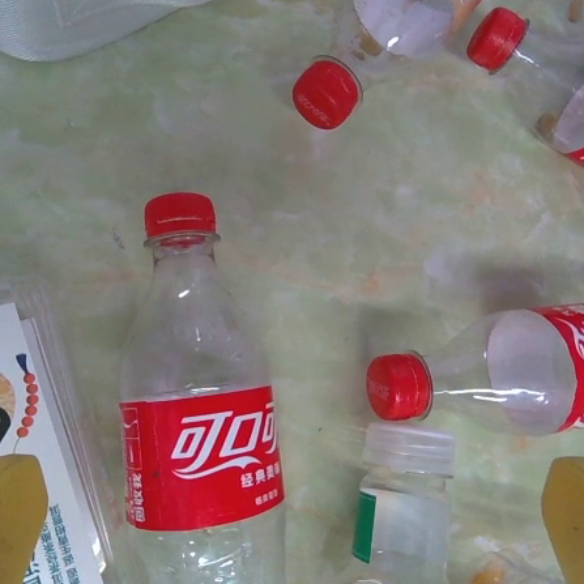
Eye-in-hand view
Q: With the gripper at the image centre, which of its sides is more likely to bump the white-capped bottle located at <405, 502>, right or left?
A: right
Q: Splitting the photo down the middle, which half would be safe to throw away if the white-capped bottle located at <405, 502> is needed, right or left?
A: left
